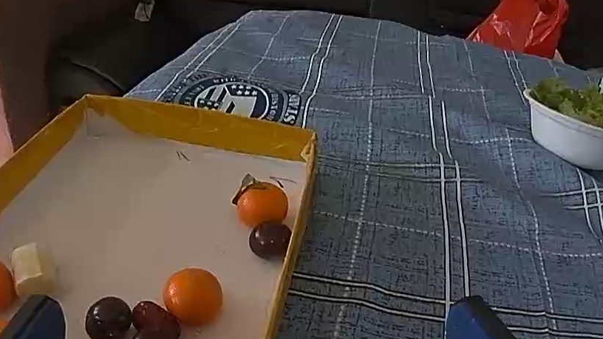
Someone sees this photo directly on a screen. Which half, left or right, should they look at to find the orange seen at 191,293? Left
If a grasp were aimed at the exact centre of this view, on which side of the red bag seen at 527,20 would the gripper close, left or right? Left
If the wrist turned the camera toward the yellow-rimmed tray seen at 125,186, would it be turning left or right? Left
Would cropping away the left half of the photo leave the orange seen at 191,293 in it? No
